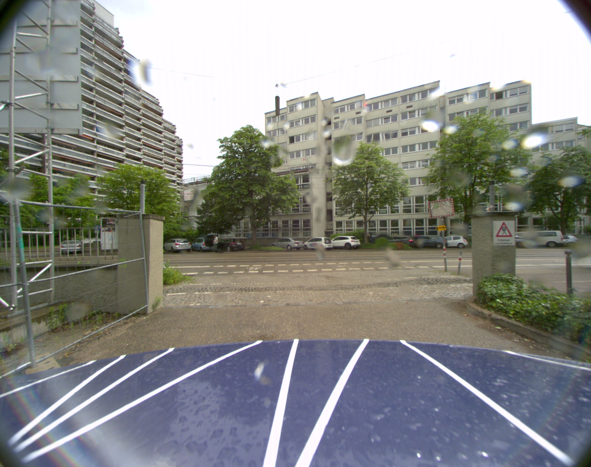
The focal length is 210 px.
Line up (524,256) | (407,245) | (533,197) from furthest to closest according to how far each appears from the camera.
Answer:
1. (533,197)
2. (407,245)
3. (524,256)

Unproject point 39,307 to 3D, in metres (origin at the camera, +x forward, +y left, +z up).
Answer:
(3.89, 4.82, -1.35)

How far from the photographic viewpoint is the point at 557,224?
1263 inches

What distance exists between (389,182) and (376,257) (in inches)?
454

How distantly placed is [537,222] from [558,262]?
42113mm

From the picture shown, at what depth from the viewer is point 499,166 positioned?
21.1 meters

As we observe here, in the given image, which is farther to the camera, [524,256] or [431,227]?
[431,227]

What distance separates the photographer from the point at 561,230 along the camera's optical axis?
1061 inches

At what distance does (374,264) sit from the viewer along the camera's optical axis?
12219mm

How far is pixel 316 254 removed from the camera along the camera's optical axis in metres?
19.3

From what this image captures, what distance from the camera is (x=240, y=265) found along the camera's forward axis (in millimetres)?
12510

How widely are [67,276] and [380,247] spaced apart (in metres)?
23.9

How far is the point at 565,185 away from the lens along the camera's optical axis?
24.1m

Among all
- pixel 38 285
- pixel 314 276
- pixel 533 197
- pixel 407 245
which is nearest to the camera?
pixel 38 285

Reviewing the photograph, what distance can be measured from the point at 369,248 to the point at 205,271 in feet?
62.1

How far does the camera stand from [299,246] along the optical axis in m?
23.6

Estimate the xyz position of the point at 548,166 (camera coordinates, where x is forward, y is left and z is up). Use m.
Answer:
(25.76, -31.22, 8.63)

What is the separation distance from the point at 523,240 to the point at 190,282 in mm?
34774

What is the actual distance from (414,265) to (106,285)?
41.3ft

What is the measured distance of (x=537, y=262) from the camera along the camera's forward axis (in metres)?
12.5

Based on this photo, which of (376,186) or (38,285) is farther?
(376,186)

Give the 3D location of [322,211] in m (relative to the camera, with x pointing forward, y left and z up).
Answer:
(36.37, -4.58, 4.20)
